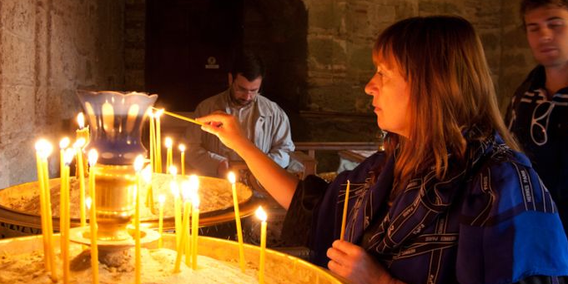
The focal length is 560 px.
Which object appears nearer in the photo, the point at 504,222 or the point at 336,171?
the point at 504,222

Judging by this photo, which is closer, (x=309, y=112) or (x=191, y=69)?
(x=309, y=112)

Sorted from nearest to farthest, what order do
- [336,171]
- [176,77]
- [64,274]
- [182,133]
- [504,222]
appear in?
[64,274], [504,222], [182,133], [336,171], [176,77]

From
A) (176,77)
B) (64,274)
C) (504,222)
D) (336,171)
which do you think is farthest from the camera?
(176,77)

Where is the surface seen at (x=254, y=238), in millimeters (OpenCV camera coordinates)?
(-163, 538, 3082)

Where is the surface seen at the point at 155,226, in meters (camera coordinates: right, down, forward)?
(-0.33, 0.21, 1.40)

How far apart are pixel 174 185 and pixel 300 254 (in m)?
2.12

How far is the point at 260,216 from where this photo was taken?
1.08 metres

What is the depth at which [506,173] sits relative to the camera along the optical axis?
1.33 metres

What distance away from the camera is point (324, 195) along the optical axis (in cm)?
186

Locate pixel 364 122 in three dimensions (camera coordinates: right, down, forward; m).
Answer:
(1.08, -0.26, 7.49)

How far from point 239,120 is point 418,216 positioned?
2.86m

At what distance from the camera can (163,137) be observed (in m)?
5.54

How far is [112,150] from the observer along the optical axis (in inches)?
36.9

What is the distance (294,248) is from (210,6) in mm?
6706

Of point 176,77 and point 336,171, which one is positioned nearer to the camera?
point 336,171

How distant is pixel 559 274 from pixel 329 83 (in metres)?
6.42

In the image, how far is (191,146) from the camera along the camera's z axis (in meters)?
4.04

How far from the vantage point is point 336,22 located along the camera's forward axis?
7.43 m

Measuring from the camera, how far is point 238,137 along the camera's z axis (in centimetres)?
206

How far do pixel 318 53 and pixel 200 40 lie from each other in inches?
100

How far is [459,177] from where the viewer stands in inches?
54.6

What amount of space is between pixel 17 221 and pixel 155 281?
625 millimetres
